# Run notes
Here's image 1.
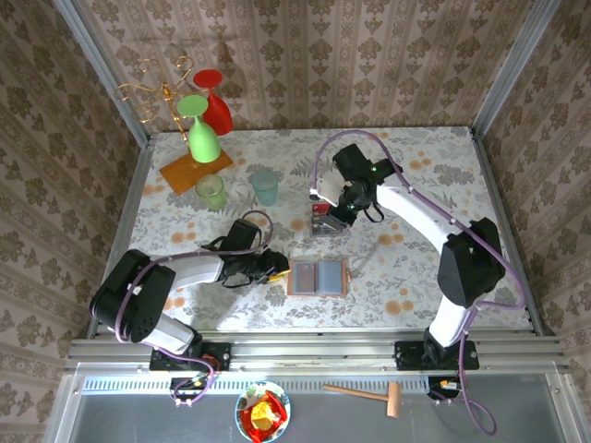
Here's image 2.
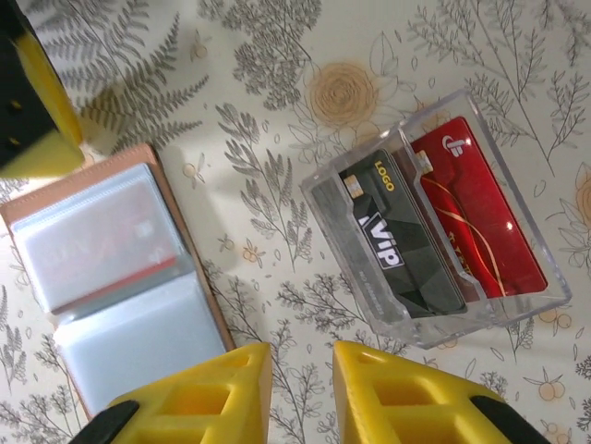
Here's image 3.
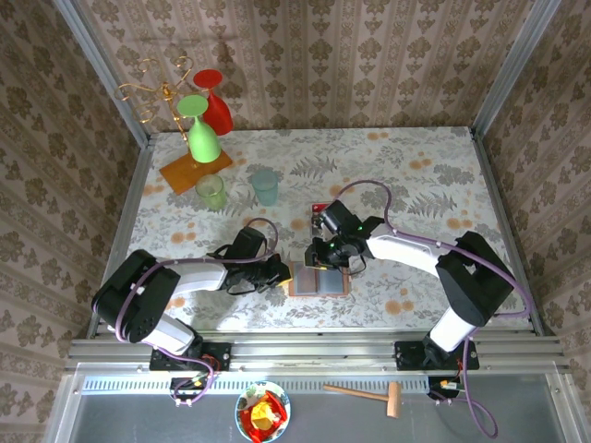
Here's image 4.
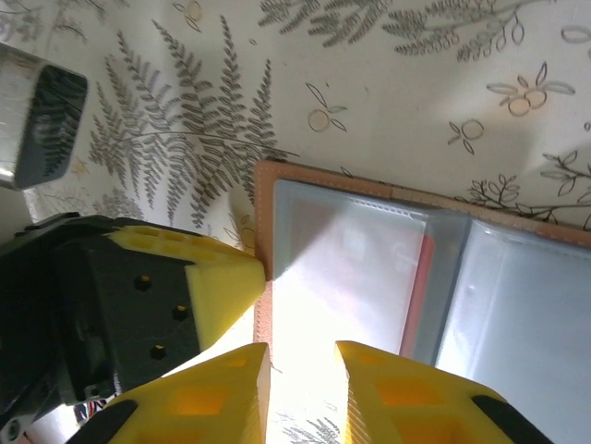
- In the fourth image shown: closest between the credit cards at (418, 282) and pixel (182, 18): The credit cards at (418, 282).
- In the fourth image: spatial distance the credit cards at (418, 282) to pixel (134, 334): 10.1 centimetres.
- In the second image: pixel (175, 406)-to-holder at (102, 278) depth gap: 15.0 centimetres.
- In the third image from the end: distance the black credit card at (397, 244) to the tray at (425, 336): 5.0 centimetres.
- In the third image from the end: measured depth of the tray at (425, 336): 18.5 centimetres.
